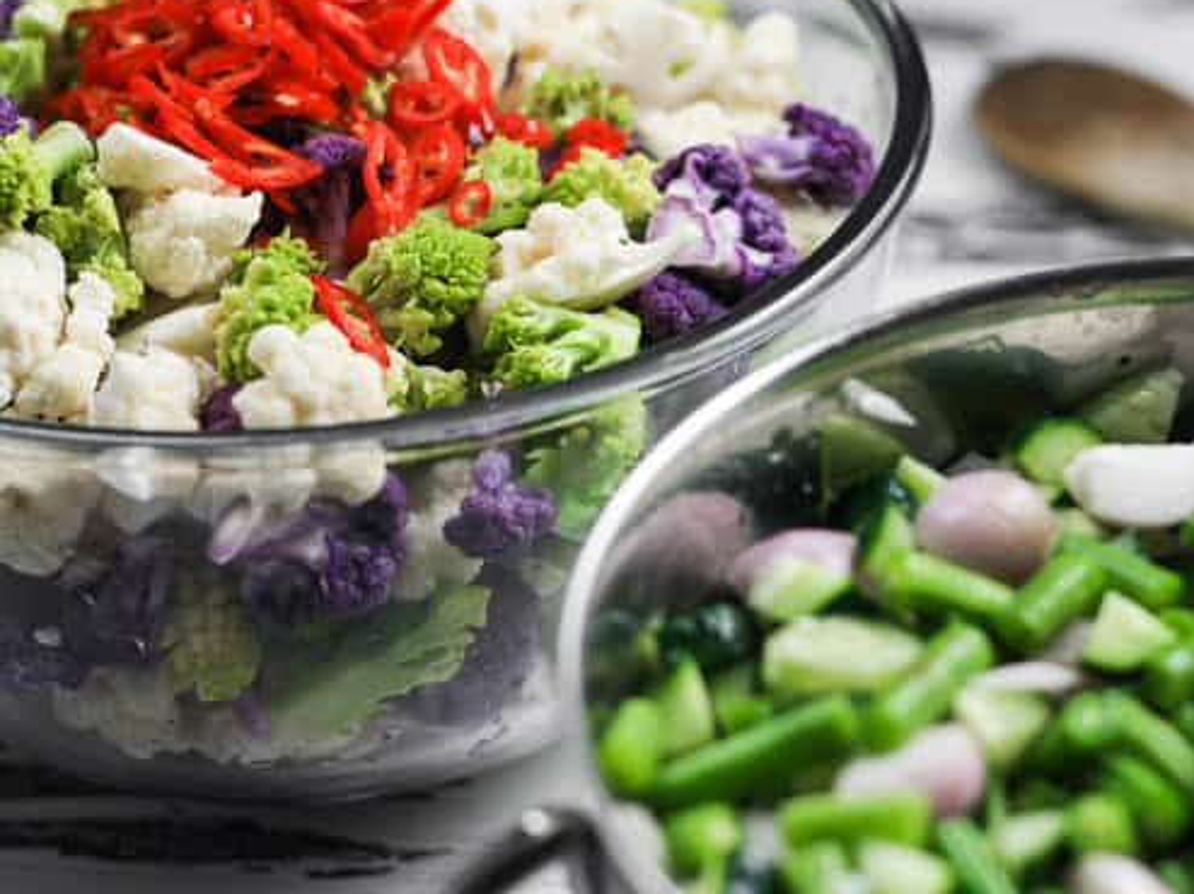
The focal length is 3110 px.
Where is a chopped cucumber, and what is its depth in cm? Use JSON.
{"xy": [837, 656], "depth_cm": 53.4}
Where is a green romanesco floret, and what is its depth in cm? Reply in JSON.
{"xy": [554, 341], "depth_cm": 61.1}
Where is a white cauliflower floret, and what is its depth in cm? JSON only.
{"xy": [571, 259], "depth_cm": 62.3}
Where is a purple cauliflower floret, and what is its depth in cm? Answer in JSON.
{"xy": [322, 556], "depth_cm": 57.9}
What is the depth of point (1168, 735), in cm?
52.2
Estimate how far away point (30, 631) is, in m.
0.599
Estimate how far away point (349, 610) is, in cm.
58.5
